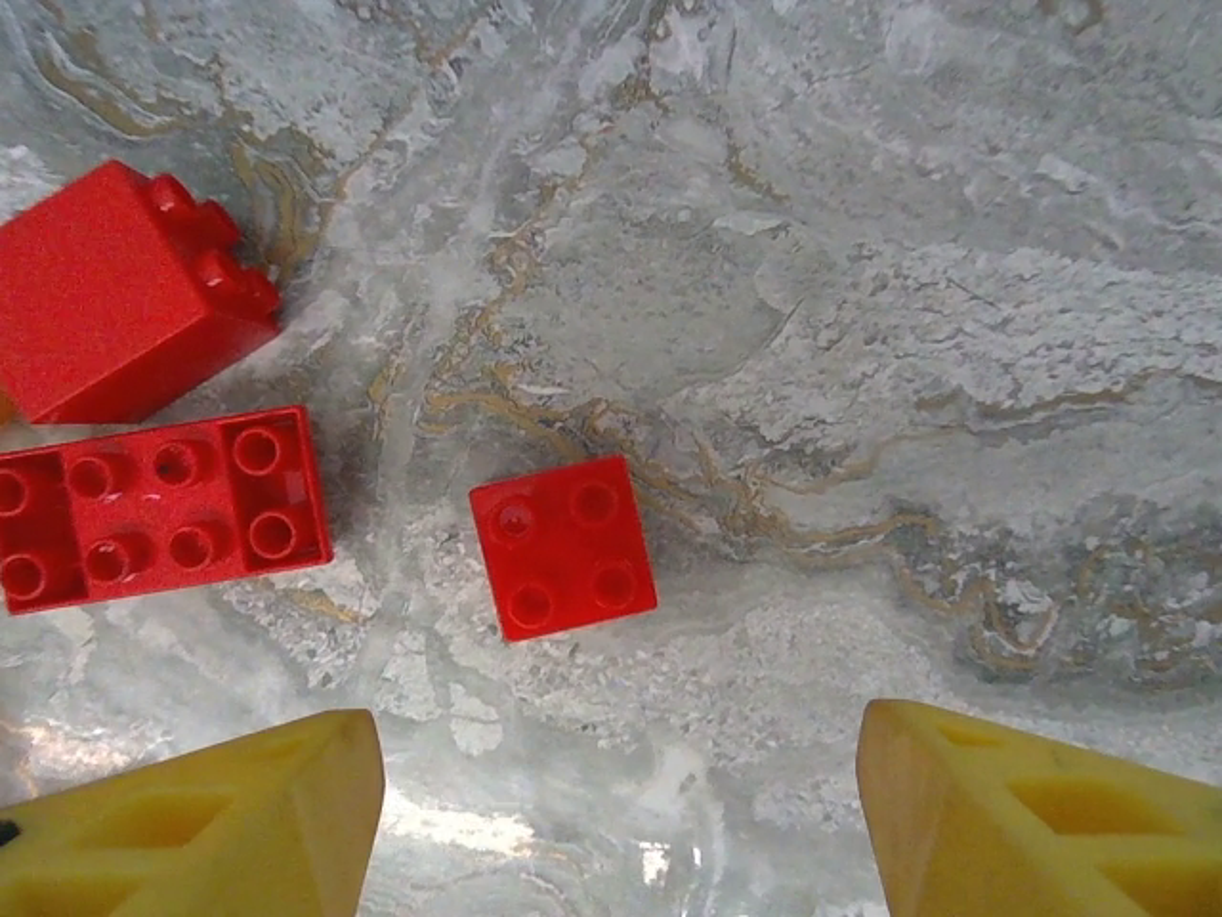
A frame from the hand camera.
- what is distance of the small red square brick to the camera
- approximately 14.6 centimetres
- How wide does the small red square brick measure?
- approximately 3.1 centimetres
